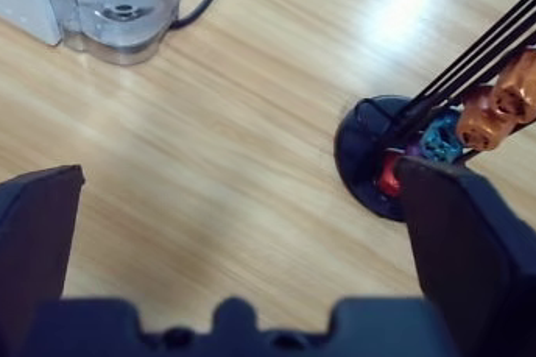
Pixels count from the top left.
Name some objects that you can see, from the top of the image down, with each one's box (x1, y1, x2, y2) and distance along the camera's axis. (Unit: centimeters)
1. copper coffee capsule: [457, 86, 516, 151], 25.0 cm
2. blue coffee capsule: [419, 111, 463, 164], 28.4 cm

